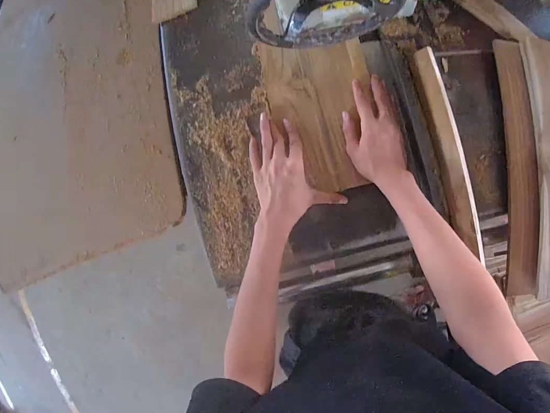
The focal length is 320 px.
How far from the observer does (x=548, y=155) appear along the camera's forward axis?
41.2 cm

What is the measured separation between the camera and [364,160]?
48.4cm

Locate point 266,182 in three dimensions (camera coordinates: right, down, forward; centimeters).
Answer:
(-1.3, -3.6, 49.0)

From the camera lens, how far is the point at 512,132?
1.503ft

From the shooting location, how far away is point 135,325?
1.838m

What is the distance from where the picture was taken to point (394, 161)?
460 mm

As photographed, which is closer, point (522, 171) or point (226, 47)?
point (522, 171)

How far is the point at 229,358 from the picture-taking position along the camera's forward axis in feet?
1.363

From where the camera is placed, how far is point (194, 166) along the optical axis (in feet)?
1.902

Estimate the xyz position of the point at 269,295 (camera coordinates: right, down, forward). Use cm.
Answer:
(-1.0, 12.6, 45.2)

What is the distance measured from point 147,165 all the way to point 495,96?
0.690 m

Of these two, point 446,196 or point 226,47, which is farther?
point 226,47

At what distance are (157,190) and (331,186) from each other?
336 millimetres

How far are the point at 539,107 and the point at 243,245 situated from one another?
0.597 m

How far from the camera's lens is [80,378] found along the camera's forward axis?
1.958 m

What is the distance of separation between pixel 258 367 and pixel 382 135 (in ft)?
1.277

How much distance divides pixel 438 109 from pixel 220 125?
1.213 feet

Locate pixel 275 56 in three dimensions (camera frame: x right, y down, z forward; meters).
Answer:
(-0.010, -0.264, 0.526)

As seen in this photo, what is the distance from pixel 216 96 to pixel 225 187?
16.8 cm

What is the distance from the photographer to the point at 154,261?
1863 millimetres
